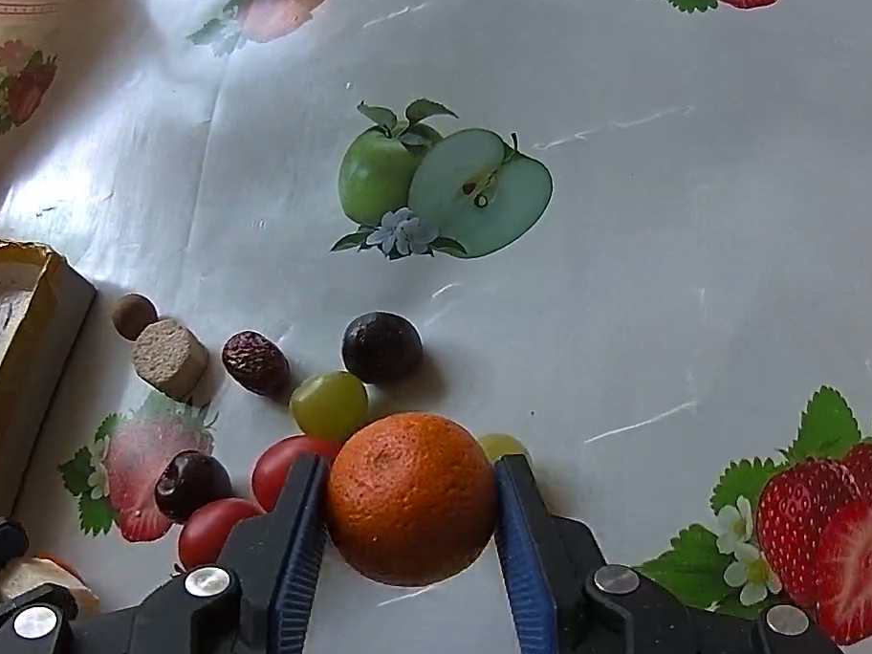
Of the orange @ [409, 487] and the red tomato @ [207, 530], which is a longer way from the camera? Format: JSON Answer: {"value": "red tomato"}
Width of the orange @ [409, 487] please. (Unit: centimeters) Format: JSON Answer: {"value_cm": 3}
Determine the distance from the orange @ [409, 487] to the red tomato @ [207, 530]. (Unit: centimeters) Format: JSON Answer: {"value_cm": 10}
